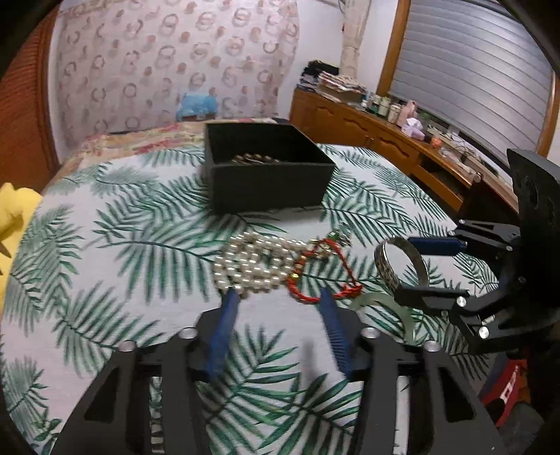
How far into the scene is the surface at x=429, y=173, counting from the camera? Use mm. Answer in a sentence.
The z-distance from the camera to the surface at x=429, y=173 is 981 mm.
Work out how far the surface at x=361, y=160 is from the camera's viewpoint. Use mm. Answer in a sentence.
Seen from the camera, the surface at x=361, y=160 lies at a depth of 395 mm.
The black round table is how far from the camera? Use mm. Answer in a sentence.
The camera can't see the black round table from here.
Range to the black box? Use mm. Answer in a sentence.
The black box appears at a camera distance of 203 mm.
